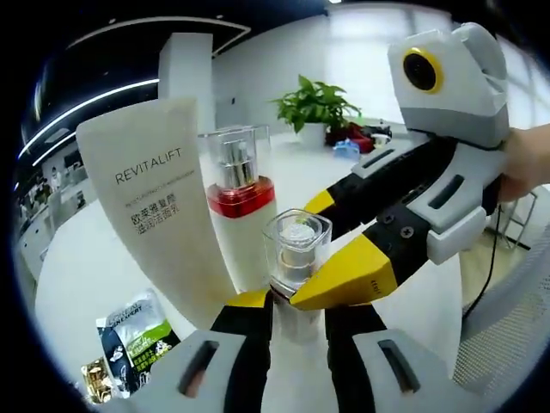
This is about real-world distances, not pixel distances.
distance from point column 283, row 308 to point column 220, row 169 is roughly 92 millimeters
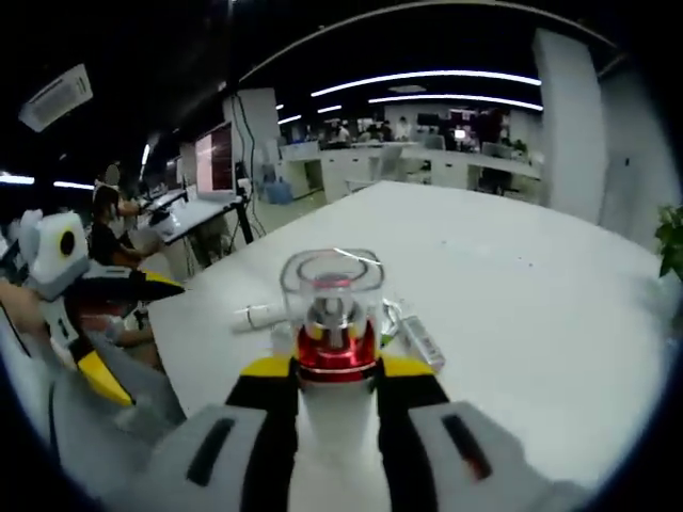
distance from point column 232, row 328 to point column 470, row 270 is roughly 458 millimeters
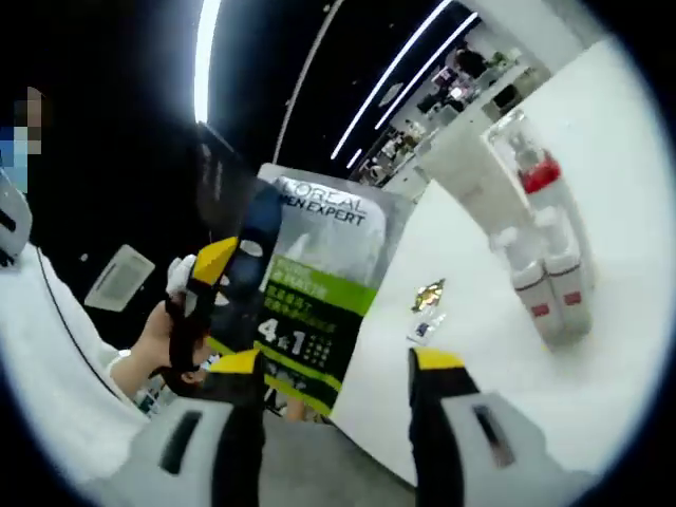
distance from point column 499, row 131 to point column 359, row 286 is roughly 147 millimeters
